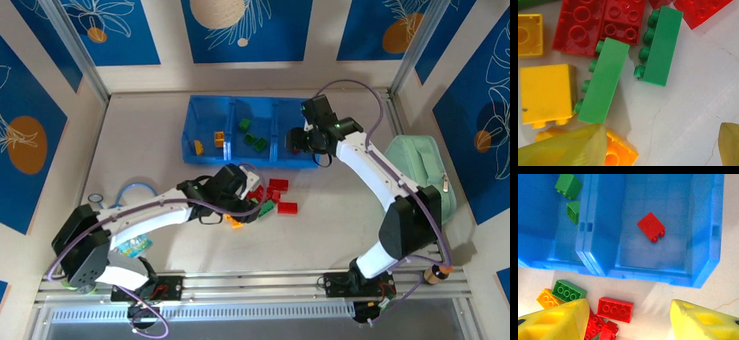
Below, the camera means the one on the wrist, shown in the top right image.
(1) At what distance from the camera does the orange brick near <617, 160> appear?
Solution: 0.159 m
(2) If I wanted my jaws lined up with the orange brick near <617, 160>, how far would I slide sideways?
Solution: left 0.034 m
(3) Where does the orange brick near <617, 160> lie vertically with respect to the gripper's line of approach, according to the wrist camera?
Solution: down 0.069 m
